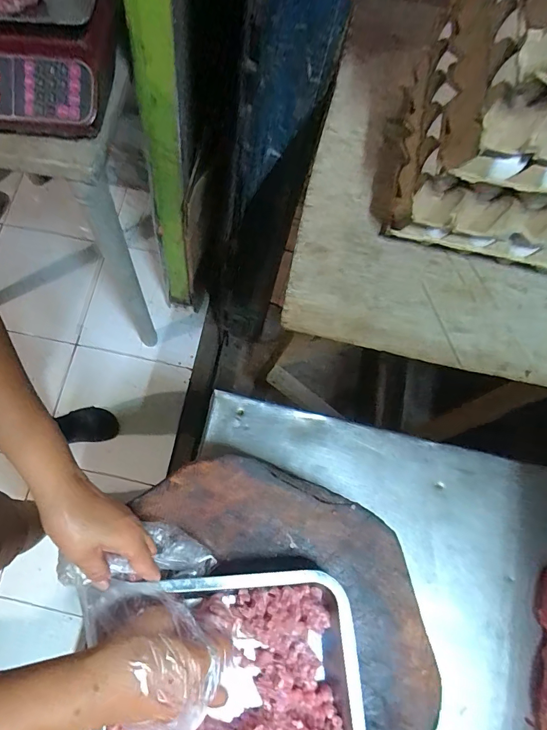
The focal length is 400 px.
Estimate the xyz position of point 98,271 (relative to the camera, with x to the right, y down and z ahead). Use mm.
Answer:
(-603, -293, 1309)

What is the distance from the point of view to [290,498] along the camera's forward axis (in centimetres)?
45.8

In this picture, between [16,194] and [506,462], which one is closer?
[506,462]

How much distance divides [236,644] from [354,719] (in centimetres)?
12.9

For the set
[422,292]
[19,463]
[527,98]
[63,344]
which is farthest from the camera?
[63,344]

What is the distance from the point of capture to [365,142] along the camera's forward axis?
0.616 m

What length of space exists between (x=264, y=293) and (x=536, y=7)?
84.6 centimetres

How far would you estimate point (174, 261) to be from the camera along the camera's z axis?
1164 mm

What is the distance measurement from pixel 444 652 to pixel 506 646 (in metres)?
0.078

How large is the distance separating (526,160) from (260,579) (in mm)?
463

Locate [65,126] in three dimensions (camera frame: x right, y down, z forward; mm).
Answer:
(-336, -362, 638)

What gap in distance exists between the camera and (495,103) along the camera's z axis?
1.344ft

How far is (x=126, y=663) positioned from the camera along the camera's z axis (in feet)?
0.908

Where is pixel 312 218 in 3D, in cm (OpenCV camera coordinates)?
(3.5, -17.1, 55.1)

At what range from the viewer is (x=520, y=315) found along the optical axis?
1.802 ft

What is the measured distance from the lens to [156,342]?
4.195 feet

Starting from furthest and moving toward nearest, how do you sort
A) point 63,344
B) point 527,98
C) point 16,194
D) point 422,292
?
1. point 16,194
2. point 63,344
3. point 422,292
4. point 527,98

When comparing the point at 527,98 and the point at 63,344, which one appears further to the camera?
the point at 63,344

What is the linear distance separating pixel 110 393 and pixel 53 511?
3.213ft

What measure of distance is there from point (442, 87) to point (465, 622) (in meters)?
0.648

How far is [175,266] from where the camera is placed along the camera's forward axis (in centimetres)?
118.5

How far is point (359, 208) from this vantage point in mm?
570

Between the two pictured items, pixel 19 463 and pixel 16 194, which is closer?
pixel 19 463
